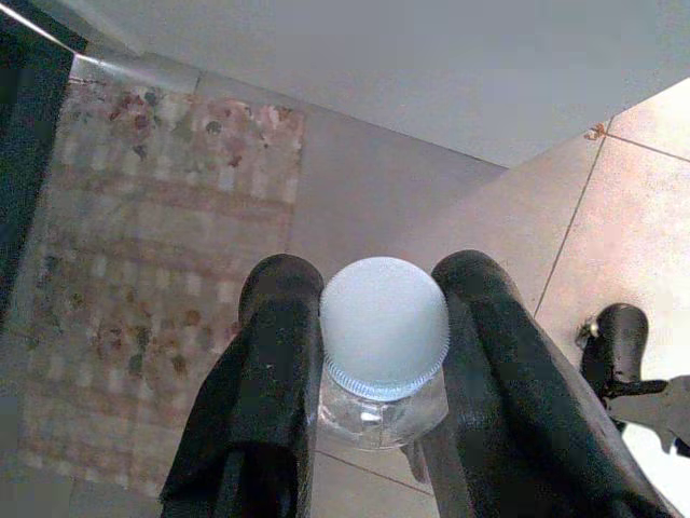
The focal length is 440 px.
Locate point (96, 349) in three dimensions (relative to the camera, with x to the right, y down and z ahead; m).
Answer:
(-0.411, 0.144, 0.707)

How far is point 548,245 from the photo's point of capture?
64.1 centimetres

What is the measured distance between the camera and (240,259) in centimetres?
67.8

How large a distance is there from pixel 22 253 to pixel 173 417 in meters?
0.357

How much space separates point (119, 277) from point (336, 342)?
709 mm

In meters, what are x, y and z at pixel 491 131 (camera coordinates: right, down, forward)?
(0.153, -0.140, 0.482)

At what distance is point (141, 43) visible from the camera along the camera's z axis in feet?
2.003

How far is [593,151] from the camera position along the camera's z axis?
24.75 inches

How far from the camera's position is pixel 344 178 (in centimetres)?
65.7

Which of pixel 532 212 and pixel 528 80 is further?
pixel 532 212

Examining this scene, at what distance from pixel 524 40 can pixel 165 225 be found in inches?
22.58

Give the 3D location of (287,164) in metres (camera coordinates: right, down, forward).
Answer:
(-0.096, -0.142, 0.661)

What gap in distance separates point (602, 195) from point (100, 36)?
749 mm

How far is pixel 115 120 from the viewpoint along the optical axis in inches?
26.48

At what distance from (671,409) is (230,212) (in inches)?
24.66

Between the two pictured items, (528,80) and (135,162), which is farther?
(135,162)

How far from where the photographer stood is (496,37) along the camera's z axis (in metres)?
0.283

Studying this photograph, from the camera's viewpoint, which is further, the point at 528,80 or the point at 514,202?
the point at 514,202

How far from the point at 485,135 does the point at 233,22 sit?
0.959ft

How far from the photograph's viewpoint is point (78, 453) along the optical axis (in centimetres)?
72.8

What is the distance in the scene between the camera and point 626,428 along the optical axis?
646 millimetres
